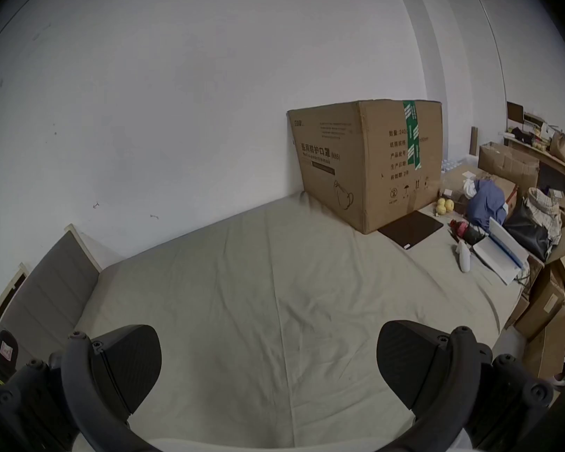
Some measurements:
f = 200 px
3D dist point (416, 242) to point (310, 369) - 57 cm.
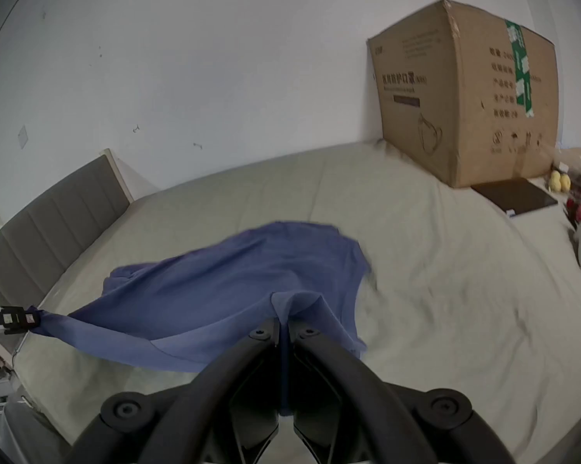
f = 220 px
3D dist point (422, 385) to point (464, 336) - 9 cm.
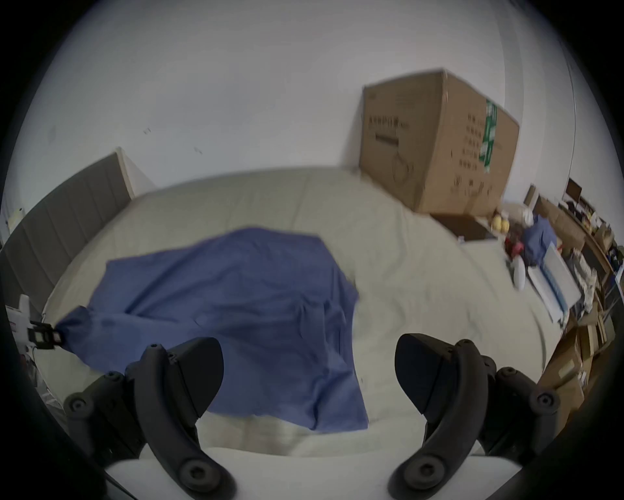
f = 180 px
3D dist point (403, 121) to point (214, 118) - 87 cm.
